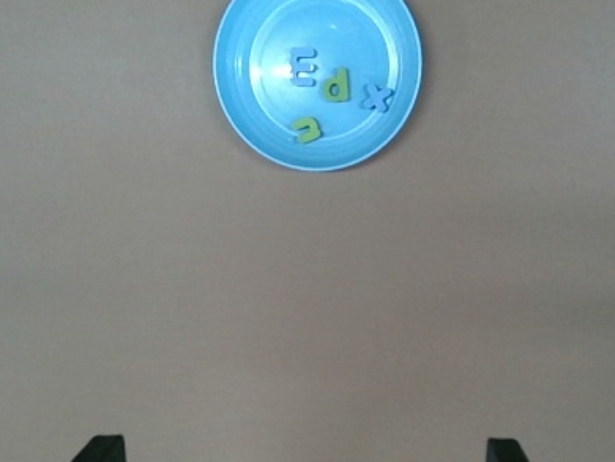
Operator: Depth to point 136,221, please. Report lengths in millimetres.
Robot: 656mm
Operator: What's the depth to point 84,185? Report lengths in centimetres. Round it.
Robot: 66cm
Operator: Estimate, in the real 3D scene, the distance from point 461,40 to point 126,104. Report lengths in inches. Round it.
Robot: 13in
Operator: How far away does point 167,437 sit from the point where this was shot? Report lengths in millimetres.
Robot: 696mm
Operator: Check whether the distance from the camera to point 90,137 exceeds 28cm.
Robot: yes
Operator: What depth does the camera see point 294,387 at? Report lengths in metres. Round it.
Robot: 0.67m
